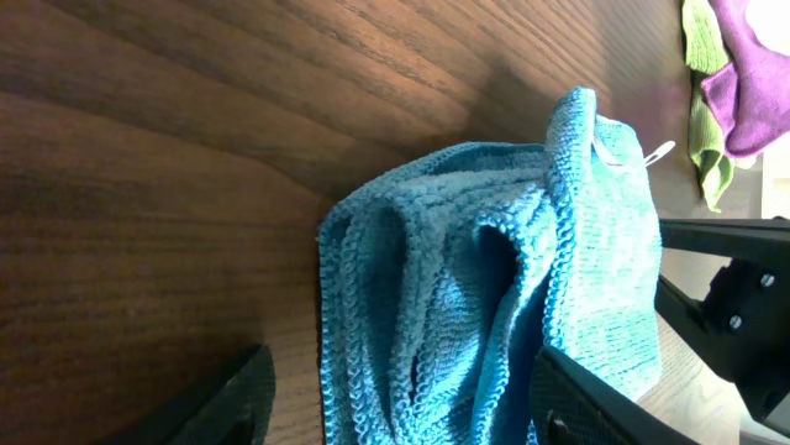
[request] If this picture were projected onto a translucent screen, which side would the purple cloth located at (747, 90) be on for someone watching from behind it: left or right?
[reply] left
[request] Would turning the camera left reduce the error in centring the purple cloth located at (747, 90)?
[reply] no
